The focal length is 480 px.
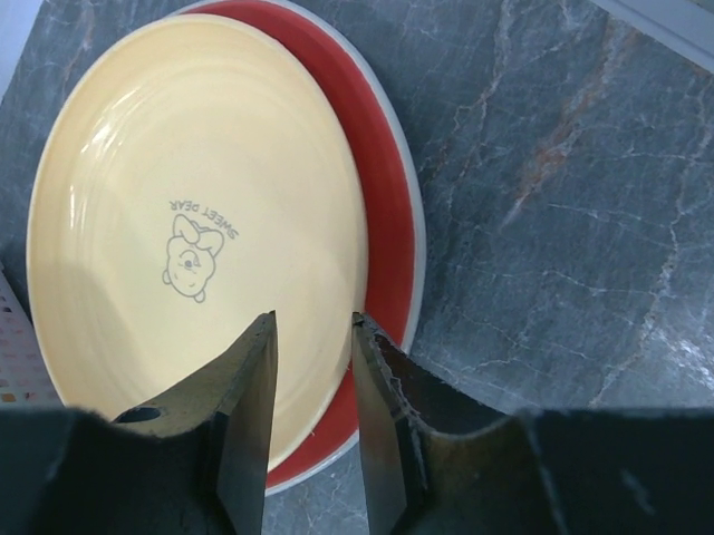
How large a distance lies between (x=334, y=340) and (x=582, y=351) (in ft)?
0.27

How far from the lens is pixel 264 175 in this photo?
194 millimetres

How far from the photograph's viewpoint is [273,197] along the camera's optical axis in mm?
192

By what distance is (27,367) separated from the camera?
0.884ft

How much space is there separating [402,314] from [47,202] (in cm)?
19.7

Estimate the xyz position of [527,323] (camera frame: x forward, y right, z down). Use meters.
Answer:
(0.171, 0.058, 0.019)

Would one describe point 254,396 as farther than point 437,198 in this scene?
No

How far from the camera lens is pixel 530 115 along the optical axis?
0.17 meters

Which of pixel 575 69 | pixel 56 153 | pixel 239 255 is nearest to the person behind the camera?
pixel 575 69

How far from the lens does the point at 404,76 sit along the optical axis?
0.626 feet

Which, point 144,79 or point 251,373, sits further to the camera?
point 144,79

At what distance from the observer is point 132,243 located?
0.766ft

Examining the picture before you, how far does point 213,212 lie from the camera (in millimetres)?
210

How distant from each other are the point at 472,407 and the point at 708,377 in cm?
11.0

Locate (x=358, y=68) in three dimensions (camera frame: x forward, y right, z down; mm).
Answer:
(165, 0, -68)

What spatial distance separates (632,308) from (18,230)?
369 millimetres

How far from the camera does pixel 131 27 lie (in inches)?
10.40

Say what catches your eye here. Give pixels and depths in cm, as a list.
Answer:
- grey stone counter (573,224): 16.4 cm
- round red plate (389,211): 16.2 cm
- round cream-yellow bear-print plate (183,167): 21.7 cm
